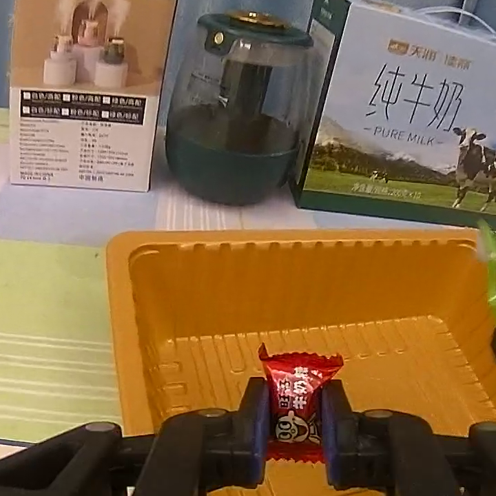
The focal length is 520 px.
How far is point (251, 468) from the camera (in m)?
0.092
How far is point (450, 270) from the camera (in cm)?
37.1
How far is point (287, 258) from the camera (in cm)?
31.5
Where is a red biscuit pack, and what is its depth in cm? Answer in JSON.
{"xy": [294, 375], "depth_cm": 14.6}
